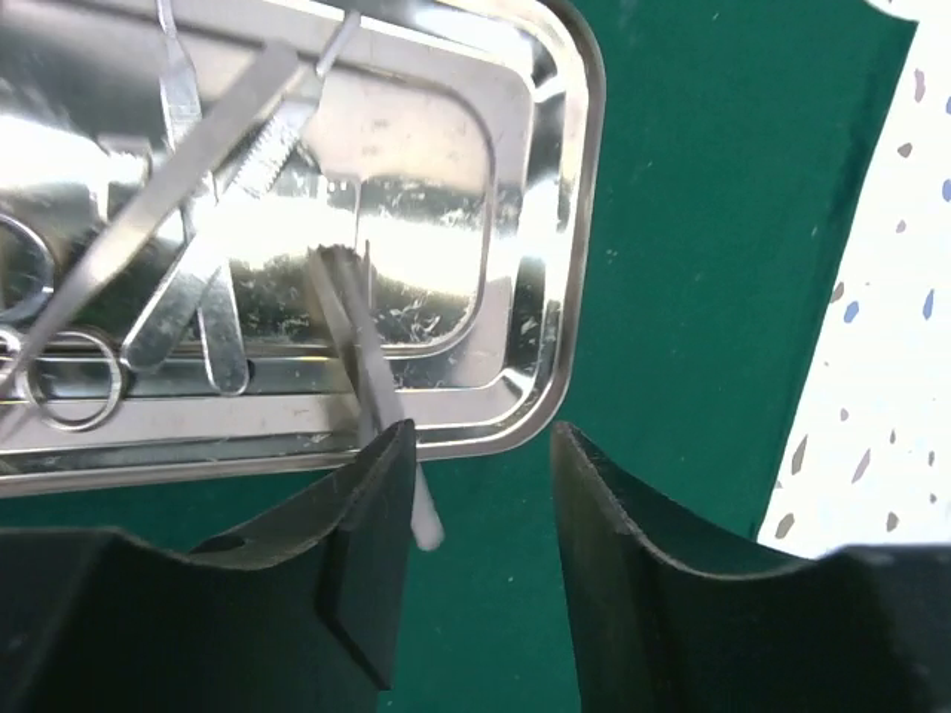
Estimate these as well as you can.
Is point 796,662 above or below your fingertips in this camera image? below
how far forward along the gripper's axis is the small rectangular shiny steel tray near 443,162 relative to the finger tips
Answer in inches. 3.9 inches
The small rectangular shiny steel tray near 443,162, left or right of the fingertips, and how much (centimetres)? 1.4 centimetres to the left
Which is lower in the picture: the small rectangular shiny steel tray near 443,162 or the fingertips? the fingertips
